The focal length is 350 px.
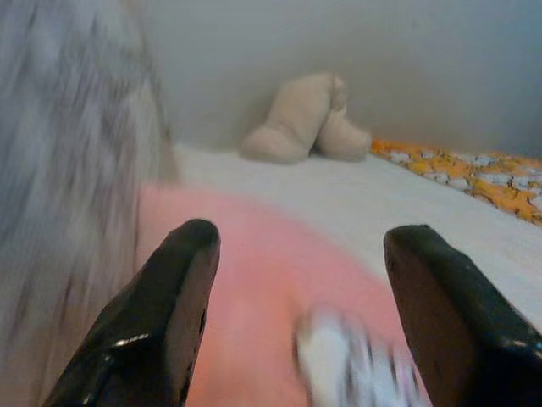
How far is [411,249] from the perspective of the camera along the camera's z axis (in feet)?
0.29

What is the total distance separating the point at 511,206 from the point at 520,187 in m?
0.18

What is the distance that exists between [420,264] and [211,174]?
2.813 feet

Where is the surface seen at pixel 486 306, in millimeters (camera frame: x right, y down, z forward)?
(39, 19, 62)

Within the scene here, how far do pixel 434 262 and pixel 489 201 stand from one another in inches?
39.32

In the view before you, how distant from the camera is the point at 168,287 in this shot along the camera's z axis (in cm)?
6.6

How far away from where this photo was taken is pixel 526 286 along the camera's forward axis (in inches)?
21.10

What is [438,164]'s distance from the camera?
121.1 cm

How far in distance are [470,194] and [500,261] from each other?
39.7cm

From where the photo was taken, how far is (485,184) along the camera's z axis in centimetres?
102.8

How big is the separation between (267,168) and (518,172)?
35.65 inches

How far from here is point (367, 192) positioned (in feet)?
2.93

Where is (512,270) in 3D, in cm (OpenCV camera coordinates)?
(41.0, 11.2, 58.2)

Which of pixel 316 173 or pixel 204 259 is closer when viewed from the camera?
pixel 204 259

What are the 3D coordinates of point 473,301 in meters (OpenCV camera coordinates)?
(0.038, 0.018, 0.064)

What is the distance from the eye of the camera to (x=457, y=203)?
0.89 meters

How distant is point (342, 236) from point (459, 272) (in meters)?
0.56

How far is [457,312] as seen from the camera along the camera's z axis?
0.211ft

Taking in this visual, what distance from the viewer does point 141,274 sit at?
0.07m

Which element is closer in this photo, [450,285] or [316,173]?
[450,285]
